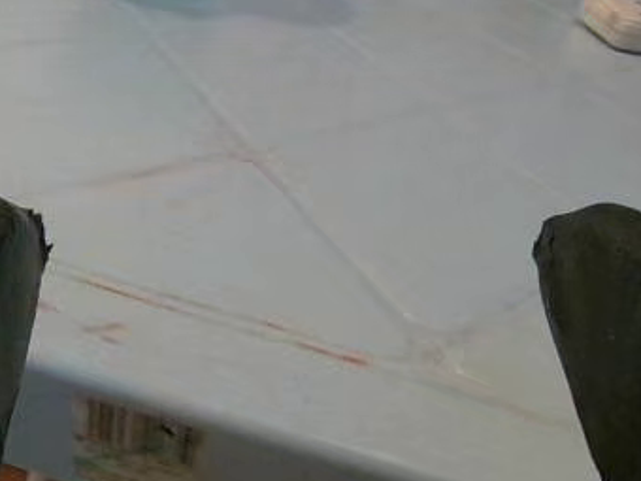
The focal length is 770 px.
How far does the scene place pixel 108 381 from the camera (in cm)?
18.1

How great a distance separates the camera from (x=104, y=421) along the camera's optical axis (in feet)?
0.611

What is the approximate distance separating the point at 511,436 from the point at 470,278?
65 millimetres

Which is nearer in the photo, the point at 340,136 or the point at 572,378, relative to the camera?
the point at 572,378

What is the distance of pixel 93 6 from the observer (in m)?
0.374

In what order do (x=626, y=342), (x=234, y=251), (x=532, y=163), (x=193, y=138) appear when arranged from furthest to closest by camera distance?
(x=532, y=163) → (x=193, y=138) → (x=234, y=251) → (x=626, y=342)

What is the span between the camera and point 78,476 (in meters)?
0.197

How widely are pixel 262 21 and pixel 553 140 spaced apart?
6.38 inches

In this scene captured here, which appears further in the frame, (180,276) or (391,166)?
(391,166)

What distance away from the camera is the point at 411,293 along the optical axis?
0.236 meters

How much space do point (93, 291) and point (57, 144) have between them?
3.12 inches

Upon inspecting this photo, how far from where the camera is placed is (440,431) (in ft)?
0.628

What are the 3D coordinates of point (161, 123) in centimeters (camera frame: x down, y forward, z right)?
(-4.5, 28.8, -6.1)

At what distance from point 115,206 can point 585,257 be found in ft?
0.563

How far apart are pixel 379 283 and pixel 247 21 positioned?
0.219 m

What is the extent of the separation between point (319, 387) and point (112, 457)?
0.055m

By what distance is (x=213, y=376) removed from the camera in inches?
7.43

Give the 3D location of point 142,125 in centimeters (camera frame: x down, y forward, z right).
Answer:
(-4.3, 28.3, -6.7)

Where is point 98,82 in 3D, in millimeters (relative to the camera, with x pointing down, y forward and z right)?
(-65, 305, -90)

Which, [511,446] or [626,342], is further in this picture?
[511,446]

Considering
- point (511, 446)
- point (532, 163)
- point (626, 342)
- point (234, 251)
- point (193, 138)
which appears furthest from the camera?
point (532, 163)

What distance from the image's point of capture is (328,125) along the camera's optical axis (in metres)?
0.319

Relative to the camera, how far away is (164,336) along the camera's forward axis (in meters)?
0.196
